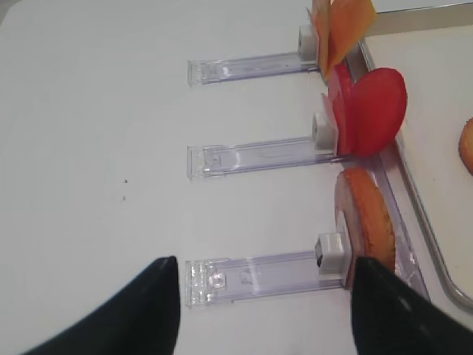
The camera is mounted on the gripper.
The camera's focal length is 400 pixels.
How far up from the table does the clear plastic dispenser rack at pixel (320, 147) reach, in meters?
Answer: Around 0.043 m
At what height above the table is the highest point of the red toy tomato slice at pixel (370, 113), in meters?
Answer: Around 0.075 m
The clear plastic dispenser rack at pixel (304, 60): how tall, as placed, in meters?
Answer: Around 0.042 m
